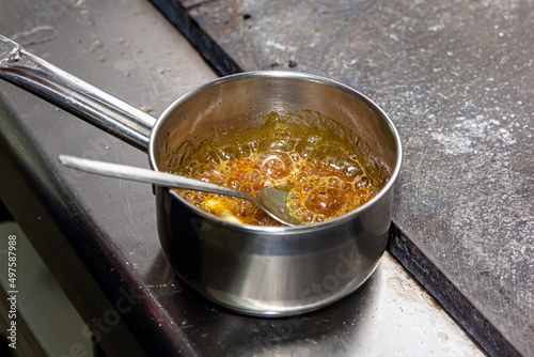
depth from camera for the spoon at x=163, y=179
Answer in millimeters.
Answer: Roughly 630 millimeters
